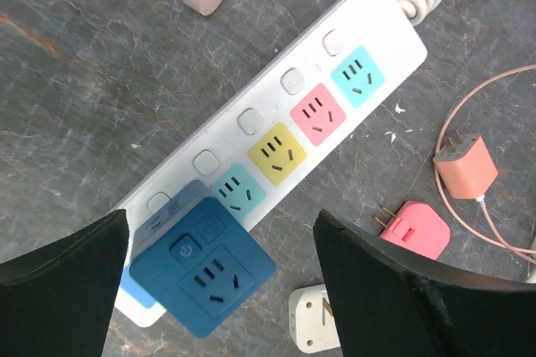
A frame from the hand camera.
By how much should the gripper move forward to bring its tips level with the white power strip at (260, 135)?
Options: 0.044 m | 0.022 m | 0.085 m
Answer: 0.085 m
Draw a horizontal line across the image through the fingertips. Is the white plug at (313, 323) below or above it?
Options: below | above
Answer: below
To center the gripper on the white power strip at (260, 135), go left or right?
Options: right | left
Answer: right
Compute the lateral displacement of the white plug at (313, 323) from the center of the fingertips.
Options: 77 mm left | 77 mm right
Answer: 77 mm right
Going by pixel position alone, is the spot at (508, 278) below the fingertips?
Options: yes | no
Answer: yes
